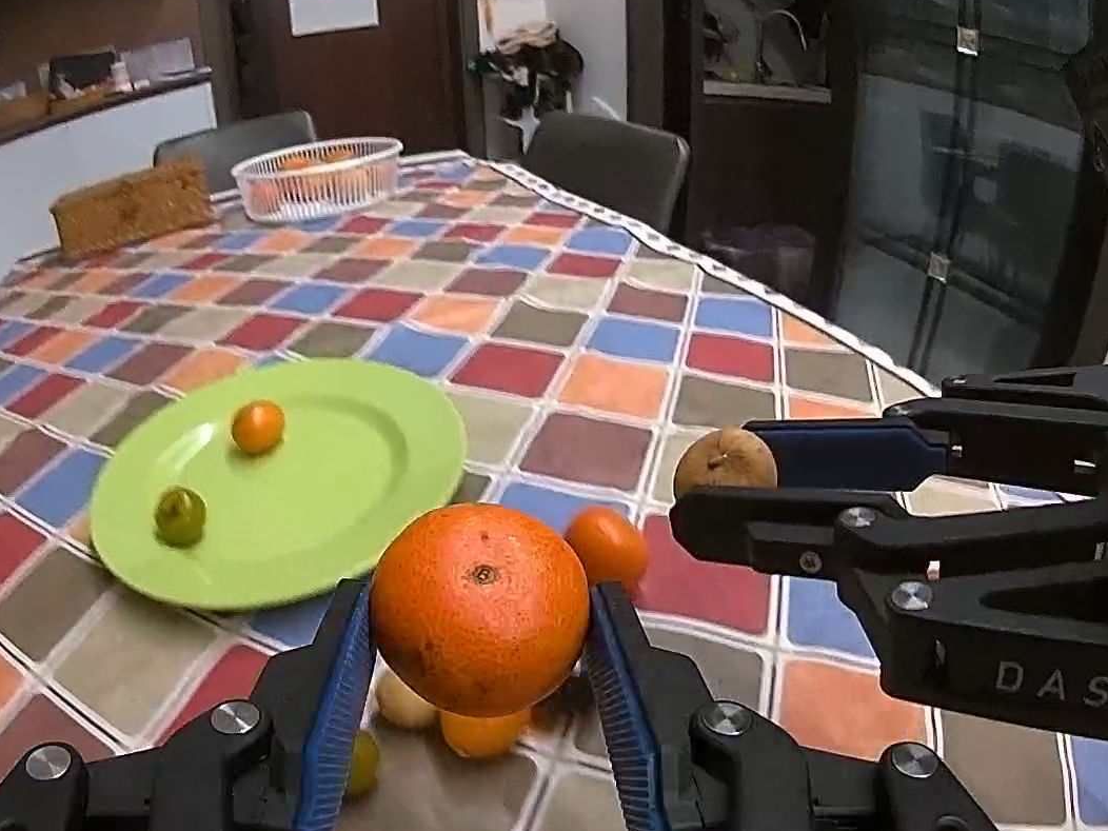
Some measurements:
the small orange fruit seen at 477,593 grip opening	40 mm
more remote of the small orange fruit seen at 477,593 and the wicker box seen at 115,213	the wicker box
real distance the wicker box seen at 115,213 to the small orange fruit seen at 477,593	981 mm
